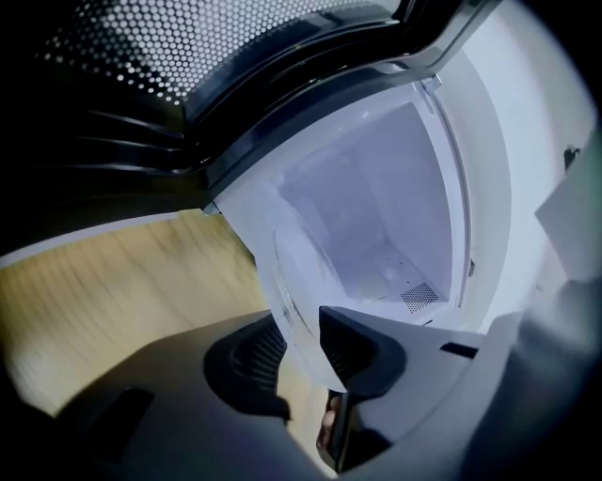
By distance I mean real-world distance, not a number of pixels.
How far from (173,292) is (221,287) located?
0.040 meters

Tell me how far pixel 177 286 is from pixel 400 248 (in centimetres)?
42.1

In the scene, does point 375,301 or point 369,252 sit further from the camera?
point 369,252

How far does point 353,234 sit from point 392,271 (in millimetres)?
156

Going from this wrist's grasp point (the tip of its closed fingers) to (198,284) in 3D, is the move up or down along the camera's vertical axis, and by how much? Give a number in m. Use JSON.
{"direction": "up", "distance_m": 0.020}

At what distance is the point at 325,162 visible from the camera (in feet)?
1.082

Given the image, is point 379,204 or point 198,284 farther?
point 379,204

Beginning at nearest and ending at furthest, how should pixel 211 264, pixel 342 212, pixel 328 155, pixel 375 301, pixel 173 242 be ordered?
pixel 173 242 < pixel 211 264 < pixel 375 301 < pixel 328 155 < pixel 342 212

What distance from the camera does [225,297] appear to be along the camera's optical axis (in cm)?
10.7

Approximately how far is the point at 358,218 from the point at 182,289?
1.337 ft

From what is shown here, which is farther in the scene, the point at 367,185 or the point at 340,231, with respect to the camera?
the point at 340,231

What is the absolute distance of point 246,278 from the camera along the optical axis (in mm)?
141

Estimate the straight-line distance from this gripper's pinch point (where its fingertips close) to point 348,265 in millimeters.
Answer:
313

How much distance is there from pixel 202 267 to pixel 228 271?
0.024m

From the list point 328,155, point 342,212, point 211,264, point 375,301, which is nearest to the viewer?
point 211,264

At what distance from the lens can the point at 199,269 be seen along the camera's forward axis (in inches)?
3.79

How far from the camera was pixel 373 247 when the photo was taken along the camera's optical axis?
39.3 centimetres

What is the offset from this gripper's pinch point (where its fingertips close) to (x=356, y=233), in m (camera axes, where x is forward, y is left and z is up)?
(0.293, -0.155, 0.073)

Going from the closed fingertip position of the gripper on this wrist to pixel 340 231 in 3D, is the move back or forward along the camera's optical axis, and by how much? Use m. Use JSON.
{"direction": "forward", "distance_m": 0.298}

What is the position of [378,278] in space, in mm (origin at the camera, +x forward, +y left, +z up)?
(305, -181, -91)

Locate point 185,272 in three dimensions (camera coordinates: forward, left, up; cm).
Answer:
(8.4, 8.3, -2.4)

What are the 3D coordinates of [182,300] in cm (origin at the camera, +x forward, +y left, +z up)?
(7.5, 8.0, -4.1)

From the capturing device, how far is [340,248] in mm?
416

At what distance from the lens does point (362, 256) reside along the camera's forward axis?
1.282 feet

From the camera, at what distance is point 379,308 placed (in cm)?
24.3

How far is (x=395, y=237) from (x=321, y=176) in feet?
0.835

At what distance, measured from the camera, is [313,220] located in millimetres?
389
